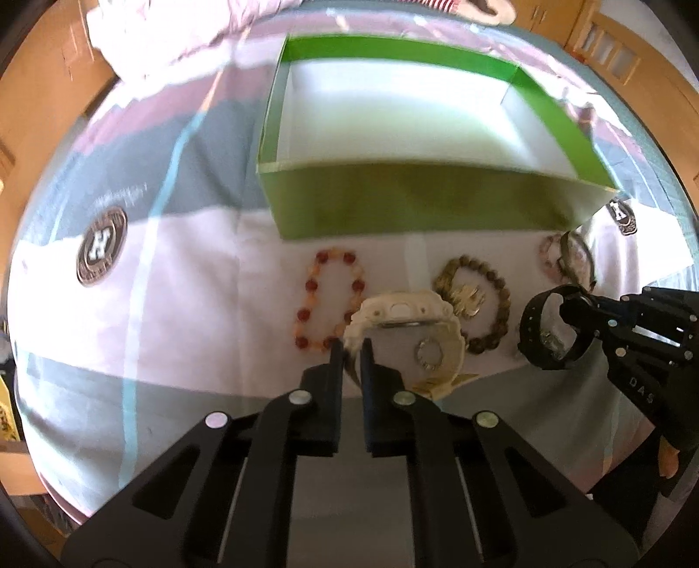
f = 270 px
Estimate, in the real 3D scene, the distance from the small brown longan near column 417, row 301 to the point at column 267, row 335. I don't see any small brown longan in this image.
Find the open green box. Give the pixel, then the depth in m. column 420, row 206, 0.153 meters
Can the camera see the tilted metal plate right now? no
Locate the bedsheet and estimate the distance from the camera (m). column 184, row 280, 0.166 meters
